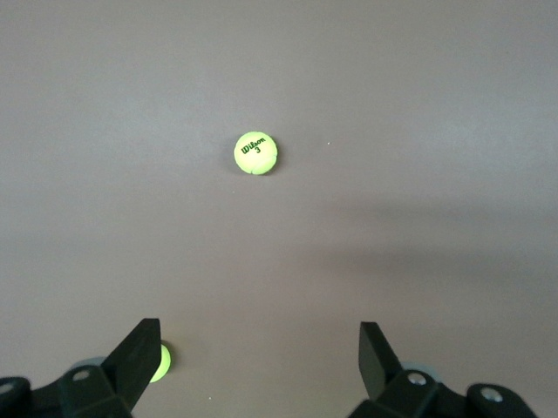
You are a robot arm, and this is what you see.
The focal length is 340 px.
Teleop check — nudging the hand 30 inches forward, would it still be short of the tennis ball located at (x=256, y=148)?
nope
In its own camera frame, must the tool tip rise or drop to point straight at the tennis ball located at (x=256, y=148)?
up
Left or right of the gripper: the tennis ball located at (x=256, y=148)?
left
